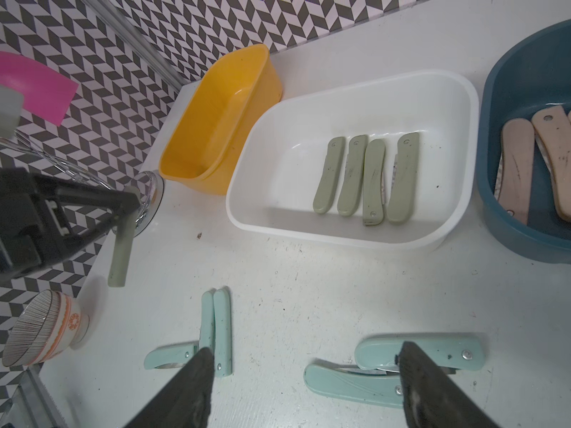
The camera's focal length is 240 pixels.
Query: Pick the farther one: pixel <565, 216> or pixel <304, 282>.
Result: Pixel <304, 282>
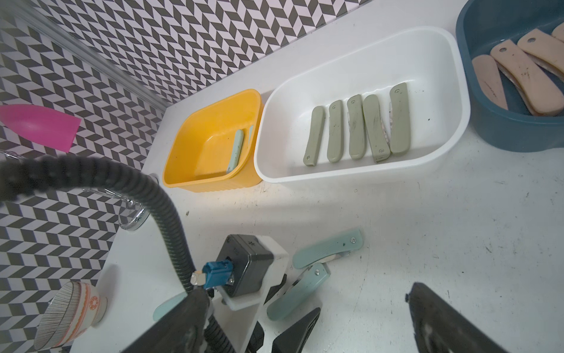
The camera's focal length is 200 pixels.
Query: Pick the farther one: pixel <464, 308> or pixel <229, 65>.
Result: Pixel <229, 65>
